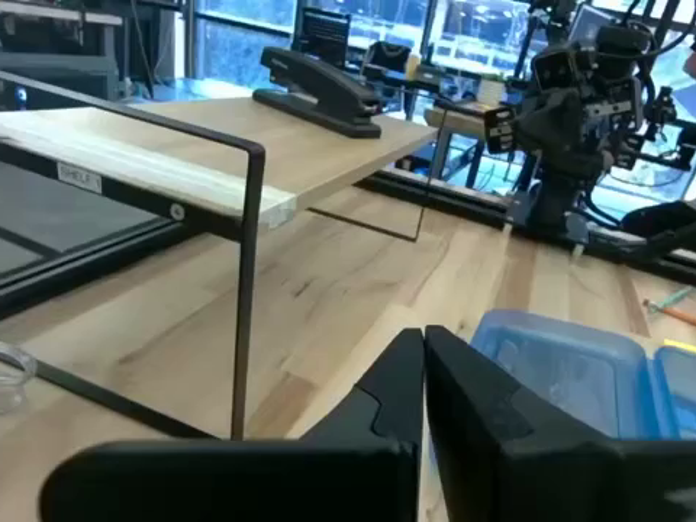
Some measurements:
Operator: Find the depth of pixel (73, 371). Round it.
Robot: Approx. 32 cm
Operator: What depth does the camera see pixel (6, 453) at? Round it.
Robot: Approx. 26 cm
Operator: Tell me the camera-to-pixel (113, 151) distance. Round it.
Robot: Approx. 26 cm
